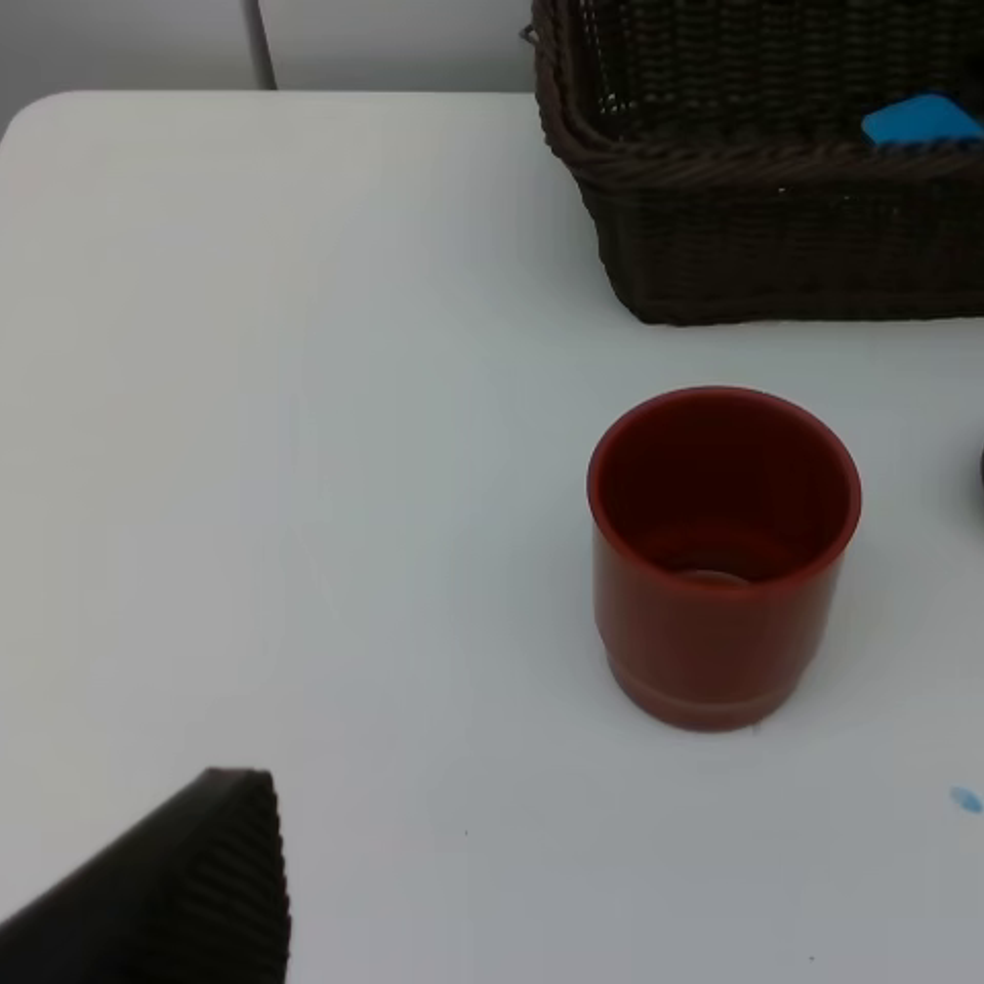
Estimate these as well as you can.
the way the dark basket at (702, 117) has to move sideways to be horizontally centred in the shot: left.
In this shot, the vertical image direction of the red cup with respect to the dark basket at (702, 117) is down.
If the red cup were picked up and set down at the blue eraser, it would have traveled across the image to the right.
